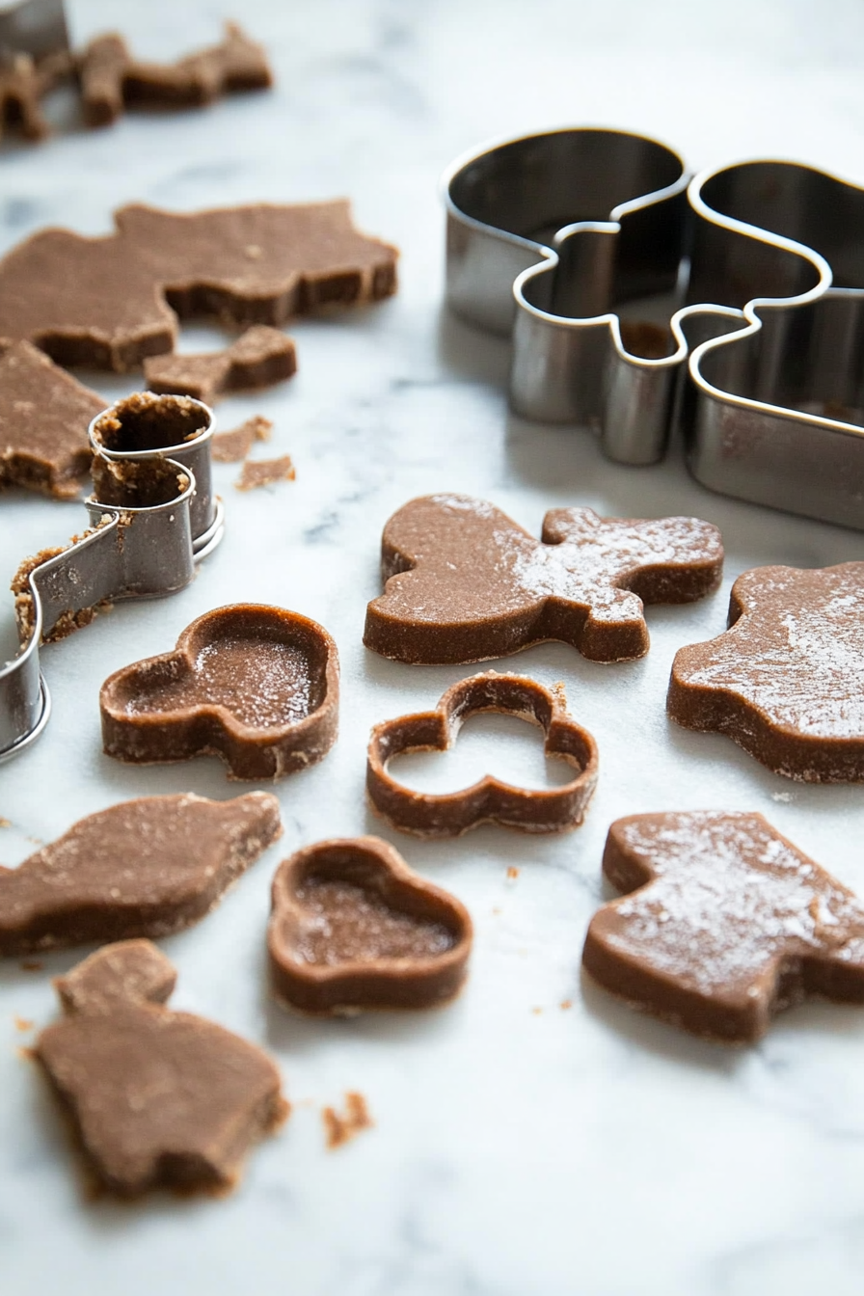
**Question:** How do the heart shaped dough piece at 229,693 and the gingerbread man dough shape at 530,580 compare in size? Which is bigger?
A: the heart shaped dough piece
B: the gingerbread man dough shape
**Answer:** B

